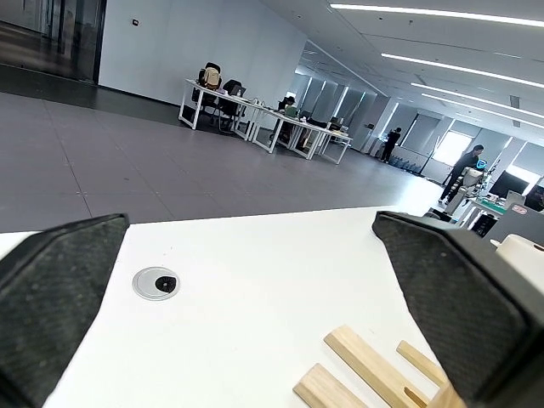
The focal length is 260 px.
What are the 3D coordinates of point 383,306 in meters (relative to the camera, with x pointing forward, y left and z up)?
(0.504, -0.227, -0.183)

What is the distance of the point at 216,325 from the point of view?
32.8 centimetres

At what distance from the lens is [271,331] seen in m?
0.352

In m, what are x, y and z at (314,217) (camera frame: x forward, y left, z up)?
(0.806, -0.146, -0.013)

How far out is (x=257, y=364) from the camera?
0.985 feet

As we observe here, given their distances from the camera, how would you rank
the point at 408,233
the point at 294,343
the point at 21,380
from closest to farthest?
the point at 21,380, the point at 408,233, the point at 294,343

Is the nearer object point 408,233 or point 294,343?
point 408,233

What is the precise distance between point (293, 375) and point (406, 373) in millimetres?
182

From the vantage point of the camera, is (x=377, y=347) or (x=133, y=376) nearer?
(x=133, y=376)

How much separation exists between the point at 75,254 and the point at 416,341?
528 millimetres

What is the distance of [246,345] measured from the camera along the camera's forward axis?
0.318 m

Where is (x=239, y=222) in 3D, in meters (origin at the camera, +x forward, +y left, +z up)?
(0.593, 0.065, -0.022)

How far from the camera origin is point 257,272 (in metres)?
0.455

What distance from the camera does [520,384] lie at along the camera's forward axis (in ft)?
0.147

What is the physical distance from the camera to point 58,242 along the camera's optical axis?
0.208 ft

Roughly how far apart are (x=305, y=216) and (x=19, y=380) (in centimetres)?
75.5

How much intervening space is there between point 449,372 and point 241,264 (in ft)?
1.353

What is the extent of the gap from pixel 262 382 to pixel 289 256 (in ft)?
0.917

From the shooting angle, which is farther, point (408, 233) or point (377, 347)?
point (377, 347)

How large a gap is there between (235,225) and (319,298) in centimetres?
23.8

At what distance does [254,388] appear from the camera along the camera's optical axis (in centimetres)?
27.5

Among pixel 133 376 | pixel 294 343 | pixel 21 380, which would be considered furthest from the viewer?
pixel 294 343

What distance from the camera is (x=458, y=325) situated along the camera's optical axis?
5.8 cm
